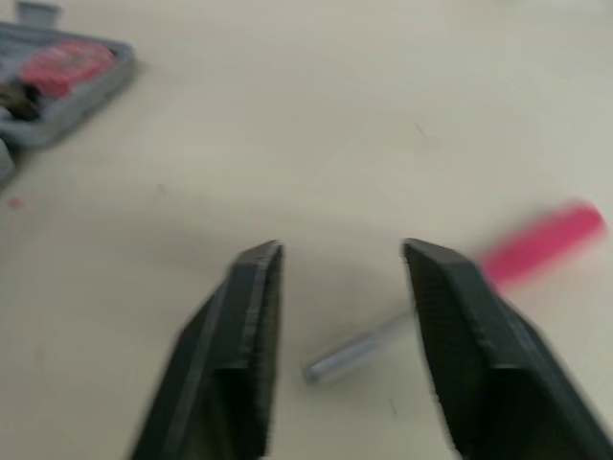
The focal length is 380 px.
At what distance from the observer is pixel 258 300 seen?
67 millimetres

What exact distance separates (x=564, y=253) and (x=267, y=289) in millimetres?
161

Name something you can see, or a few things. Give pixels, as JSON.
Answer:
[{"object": "screwdriver", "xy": [536, 245]}]

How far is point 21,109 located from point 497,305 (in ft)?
0.95

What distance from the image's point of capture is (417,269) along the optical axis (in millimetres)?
89

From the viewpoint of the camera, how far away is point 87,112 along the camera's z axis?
253mm

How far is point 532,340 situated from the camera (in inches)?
2.49

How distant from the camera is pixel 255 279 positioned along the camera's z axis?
7.2 cm

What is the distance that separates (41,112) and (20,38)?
119mm

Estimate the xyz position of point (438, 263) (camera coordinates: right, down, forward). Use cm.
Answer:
(2.7, 0.7, 7.6)

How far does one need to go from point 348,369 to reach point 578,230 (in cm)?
13.3

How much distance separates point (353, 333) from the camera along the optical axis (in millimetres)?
135

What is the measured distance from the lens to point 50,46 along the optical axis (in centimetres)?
29.9

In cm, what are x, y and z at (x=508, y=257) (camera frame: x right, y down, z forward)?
(9.0, 1.2, 16.6)

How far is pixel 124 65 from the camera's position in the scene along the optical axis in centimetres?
27.7
